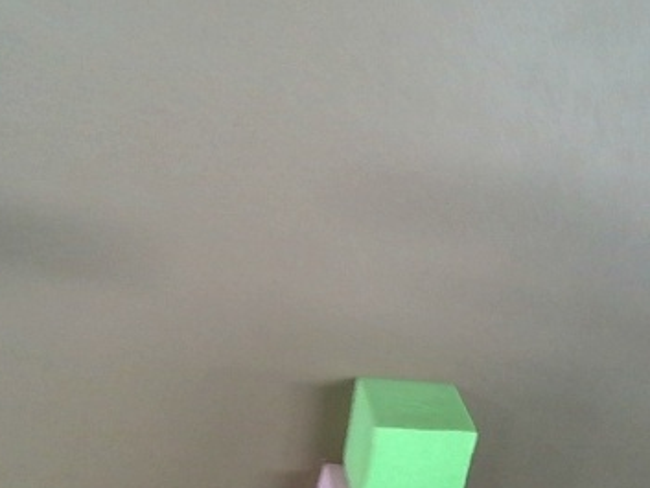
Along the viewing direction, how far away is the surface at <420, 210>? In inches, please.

15.6 inches.

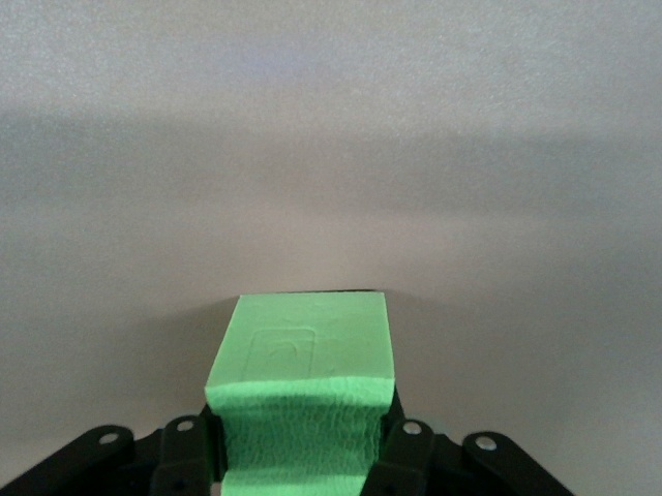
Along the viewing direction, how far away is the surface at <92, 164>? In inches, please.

5.7 inches.

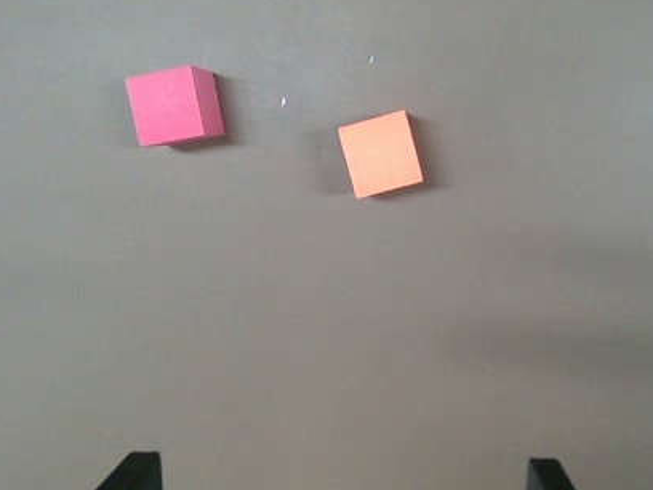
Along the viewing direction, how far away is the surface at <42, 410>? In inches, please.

27.0 inches.

